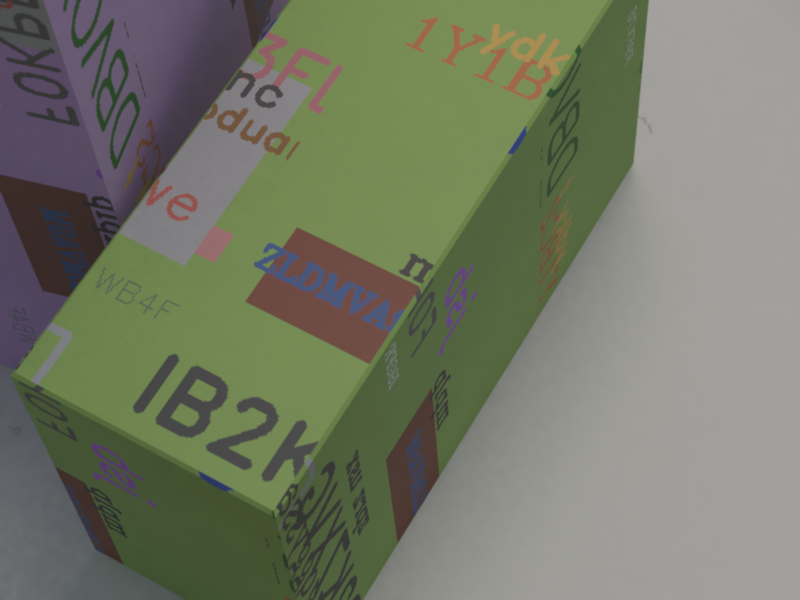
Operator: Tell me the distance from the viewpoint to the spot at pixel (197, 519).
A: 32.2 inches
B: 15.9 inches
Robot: B: 15.9 inches
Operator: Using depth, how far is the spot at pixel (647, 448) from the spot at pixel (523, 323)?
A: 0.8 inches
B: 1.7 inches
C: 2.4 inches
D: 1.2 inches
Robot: B: 1.7 inches
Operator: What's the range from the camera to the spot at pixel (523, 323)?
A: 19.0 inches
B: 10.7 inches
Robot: A: 19.0 inches
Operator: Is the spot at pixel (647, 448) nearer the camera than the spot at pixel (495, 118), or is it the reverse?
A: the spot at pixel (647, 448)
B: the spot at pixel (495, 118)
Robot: B: the spot at pixel (495, 118)
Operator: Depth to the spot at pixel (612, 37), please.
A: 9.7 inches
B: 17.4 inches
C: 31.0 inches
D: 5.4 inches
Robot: B: 17.4 inches
